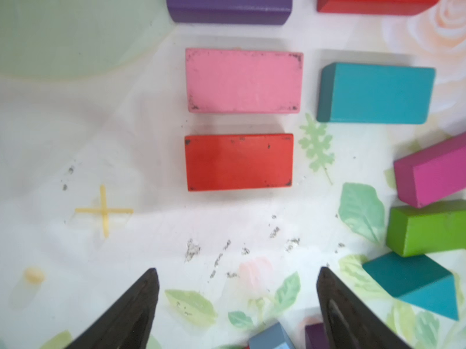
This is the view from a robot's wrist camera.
TCP to the red block at pixel x=229, y=162 along tool axis: 3.8cm.
fingers to the teal block at pixel x=375, y=94 forward along the gripper's pointing direction: 5.1cm.
fingers closest to the pink block at pixel x=235, y=80 or the green block at pixel x=443, y=226: The pink block.
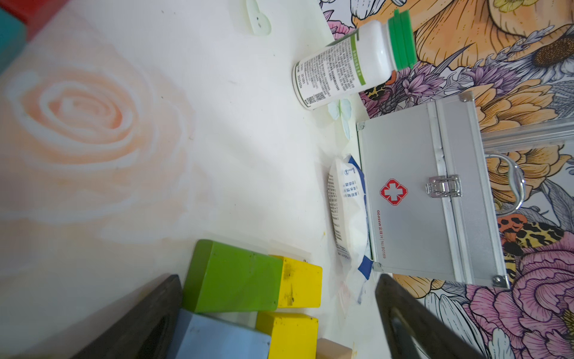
TCP to the green block at pixel x=234, y=277 along tool axis: 1.0cm.
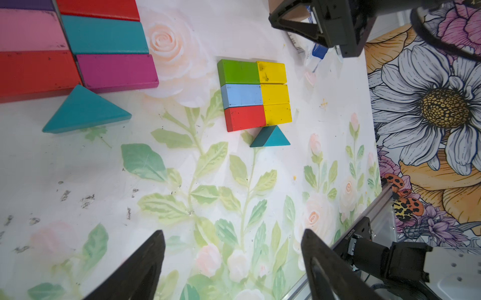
TCP to the small teal triangle at pixel x=86, y=110 along tool axis: 6.9cm.
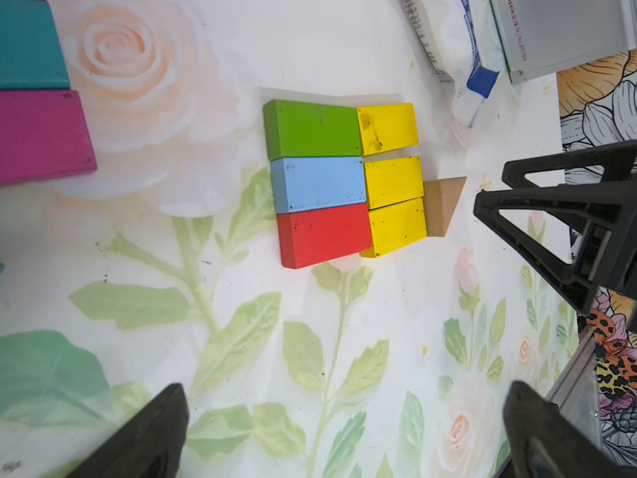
TCP to the tan triangle along tool axis: 17.7cm.
